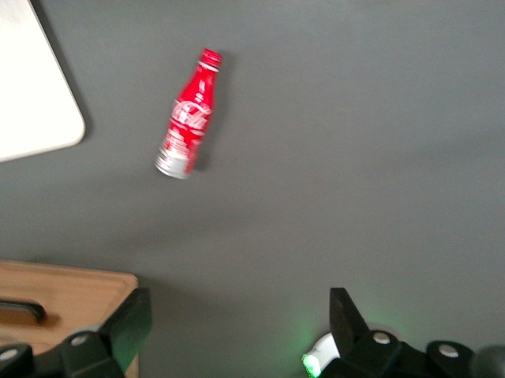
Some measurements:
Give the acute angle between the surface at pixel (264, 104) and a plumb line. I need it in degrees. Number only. 90
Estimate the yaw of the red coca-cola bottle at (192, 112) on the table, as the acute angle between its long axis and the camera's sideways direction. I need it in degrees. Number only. 67
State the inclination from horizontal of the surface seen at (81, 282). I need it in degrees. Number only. 87
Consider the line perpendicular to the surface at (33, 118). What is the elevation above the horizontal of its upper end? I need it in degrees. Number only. 87
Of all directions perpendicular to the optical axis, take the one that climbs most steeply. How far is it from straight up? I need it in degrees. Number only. 67
